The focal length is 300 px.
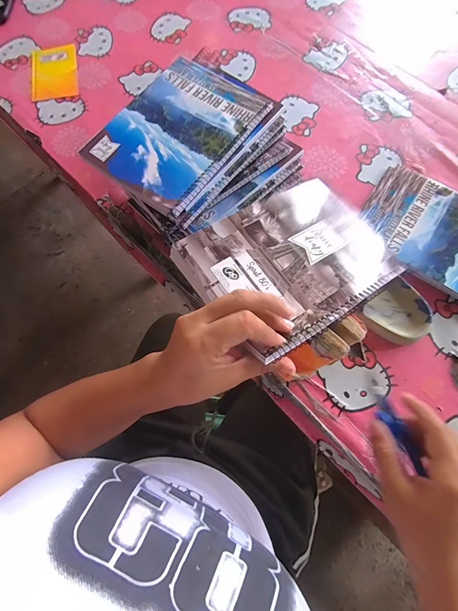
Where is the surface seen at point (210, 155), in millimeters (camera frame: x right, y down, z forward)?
(-22, -178, 355)

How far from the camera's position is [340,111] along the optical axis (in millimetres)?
506

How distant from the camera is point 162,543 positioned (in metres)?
0.191

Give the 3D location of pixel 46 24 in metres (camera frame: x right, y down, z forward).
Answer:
(-0.363, -0.559, 0.598)

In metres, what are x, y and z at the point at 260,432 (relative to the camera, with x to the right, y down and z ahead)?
(0.058, 0.232, 0.545)

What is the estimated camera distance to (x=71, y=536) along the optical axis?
176mm

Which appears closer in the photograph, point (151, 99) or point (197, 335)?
point (197, 335)

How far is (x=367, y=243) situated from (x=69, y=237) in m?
1.461

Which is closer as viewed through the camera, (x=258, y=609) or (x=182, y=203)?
(x=258, y=609)

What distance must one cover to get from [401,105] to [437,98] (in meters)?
0.063

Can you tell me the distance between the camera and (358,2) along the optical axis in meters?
0.595

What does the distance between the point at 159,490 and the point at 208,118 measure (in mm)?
402

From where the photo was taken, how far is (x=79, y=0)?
60.6 cm

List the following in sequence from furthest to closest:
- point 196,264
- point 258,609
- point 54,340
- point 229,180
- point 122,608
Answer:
point 54,340
point 229,180
point 196,264
point 258,609
point 122,608

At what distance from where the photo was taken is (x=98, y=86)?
53.7 cm

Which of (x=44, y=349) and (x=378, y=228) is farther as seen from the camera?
(x=44, y=349)

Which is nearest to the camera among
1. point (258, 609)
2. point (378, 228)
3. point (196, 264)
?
point (258, 609)

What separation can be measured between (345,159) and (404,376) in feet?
1.106

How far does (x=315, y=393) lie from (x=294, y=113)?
0.452 metres

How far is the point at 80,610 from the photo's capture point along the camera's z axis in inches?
5.86

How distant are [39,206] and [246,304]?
5.355 ft

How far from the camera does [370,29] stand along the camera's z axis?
568mm

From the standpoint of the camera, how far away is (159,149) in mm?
358
